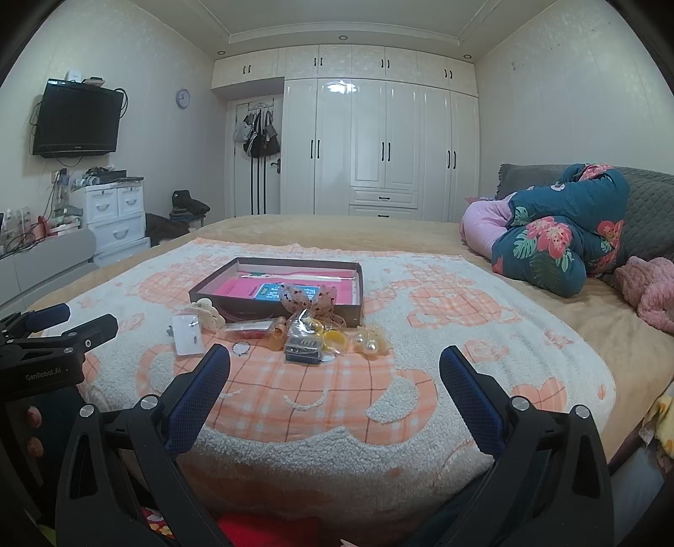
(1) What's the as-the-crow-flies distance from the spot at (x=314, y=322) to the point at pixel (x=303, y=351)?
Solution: 63 millimeters.
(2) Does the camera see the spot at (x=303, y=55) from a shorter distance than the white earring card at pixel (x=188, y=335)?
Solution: No.
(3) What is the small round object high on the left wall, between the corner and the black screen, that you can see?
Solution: It is a wall clock.
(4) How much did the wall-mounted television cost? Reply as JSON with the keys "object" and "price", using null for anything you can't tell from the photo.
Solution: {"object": "wall-mounted television", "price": null}
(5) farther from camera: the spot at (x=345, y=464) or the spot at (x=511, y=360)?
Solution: The spot at (x=511, y=360).
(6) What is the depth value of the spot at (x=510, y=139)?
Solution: 1881 millimeters.
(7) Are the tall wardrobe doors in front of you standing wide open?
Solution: No, they're closed.
